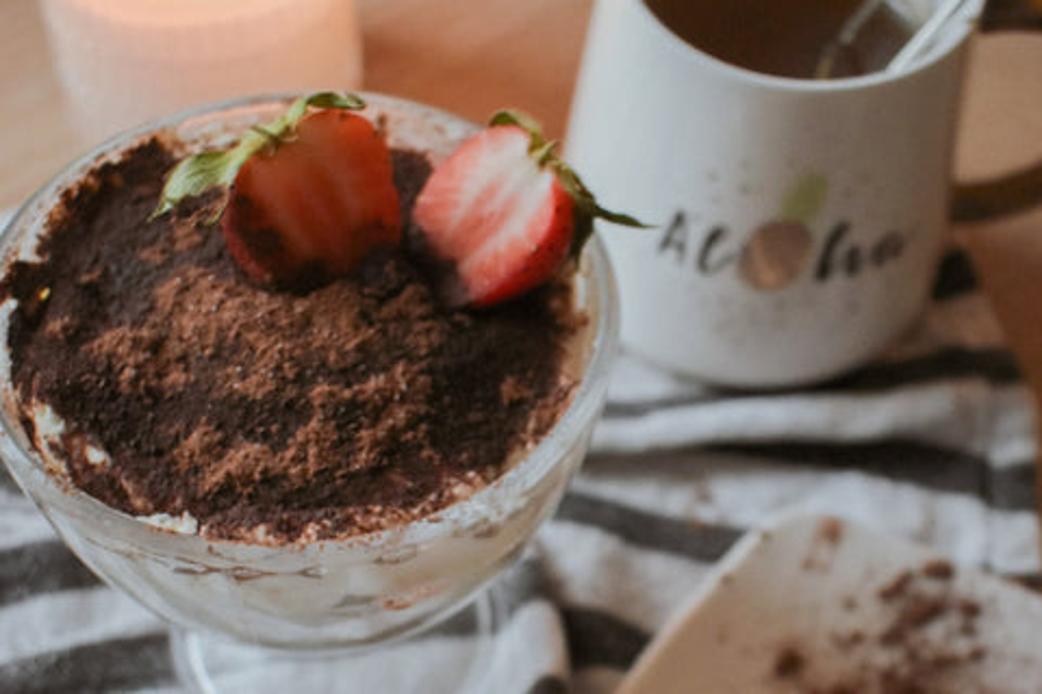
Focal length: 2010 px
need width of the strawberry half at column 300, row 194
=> about 1.2 inches
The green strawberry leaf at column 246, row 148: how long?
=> about 1.5 inches
